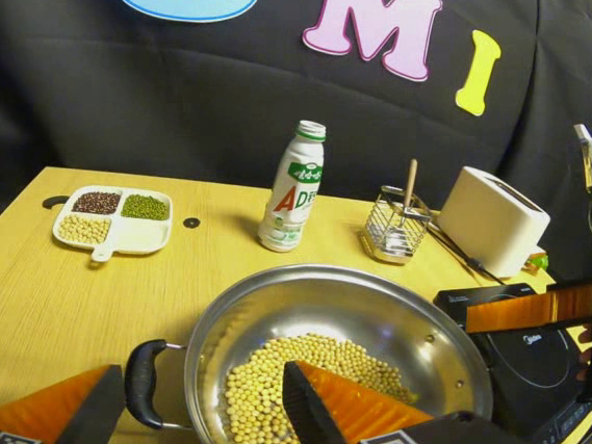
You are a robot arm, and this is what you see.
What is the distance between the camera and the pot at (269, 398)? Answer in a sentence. In this image, the depth of the pot at (269, 398) is roughly 26.1 cm.
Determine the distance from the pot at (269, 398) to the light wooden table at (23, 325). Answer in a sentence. The pot at (269, 398) and the light wooden table at (23, 325) sit about 24.4 cm from each other.
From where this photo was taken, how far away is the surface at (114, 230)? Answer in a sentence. Looking through the camera, the surface at (114, 230) is about 37.5 cm away.
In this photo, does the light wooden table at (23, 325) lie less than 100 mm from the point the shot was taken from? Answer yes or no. no
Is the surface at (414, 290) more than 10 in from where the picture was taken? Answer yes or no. yes
